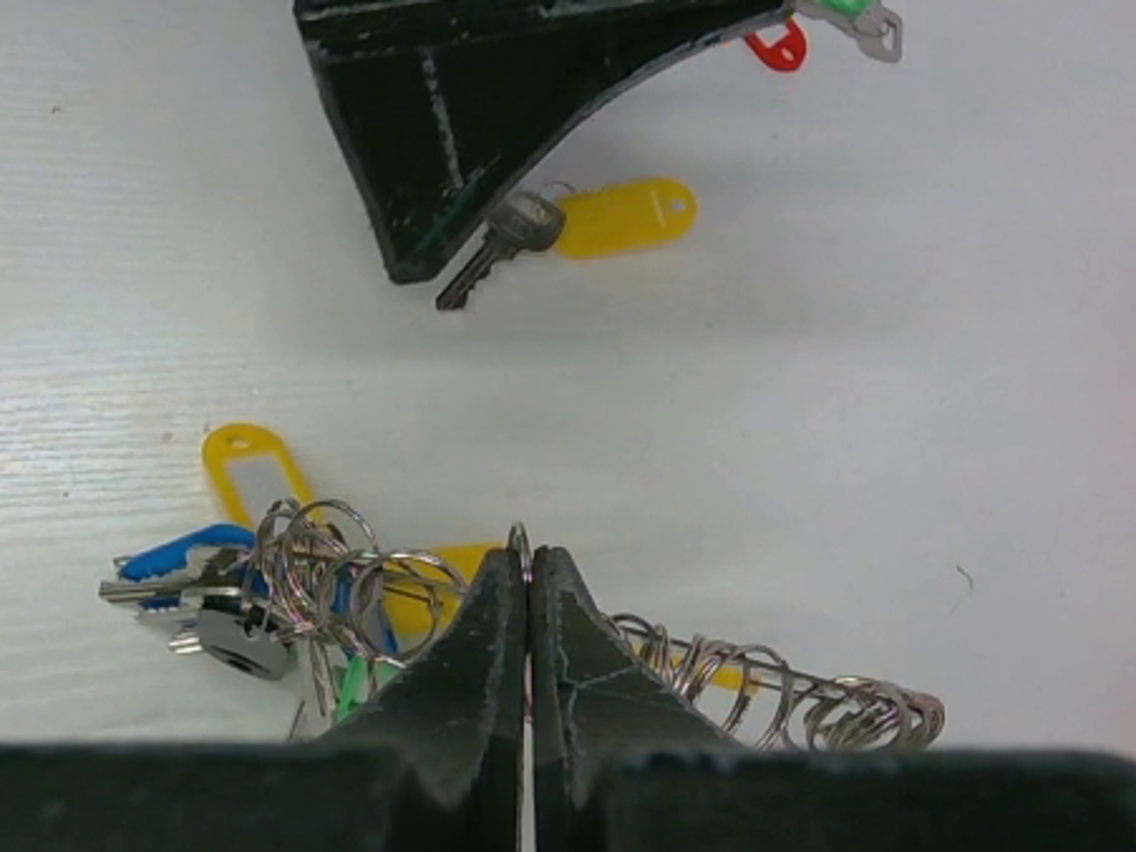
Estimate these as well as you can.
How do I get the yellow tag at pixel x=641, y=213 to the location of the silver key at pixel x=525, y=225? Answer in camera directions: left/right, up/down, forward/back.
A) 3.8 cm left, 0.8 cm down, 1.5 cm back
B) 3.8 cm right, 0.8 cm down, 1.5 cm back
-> A) 3.8 cm left, 0.8 cm down, 1.5 cm back
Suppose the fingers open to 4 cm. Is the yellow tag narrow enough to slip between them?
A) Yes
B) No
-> A) Yes
